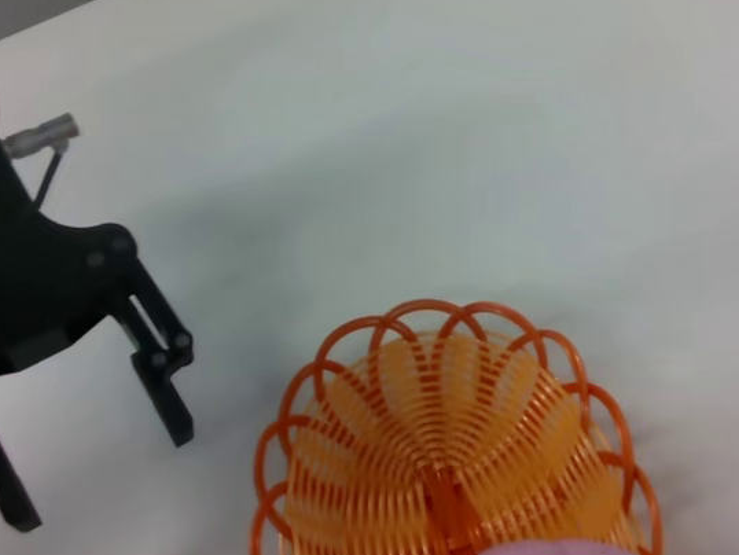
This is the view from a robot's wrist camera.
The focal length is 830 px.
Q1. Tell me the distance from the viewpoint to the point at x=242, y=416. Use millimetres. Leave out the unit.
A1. 354

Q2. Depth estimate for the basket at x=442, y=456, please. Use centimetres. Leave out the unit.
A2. 30.4

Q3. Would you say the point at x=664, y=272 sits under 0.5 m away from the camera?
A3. yep

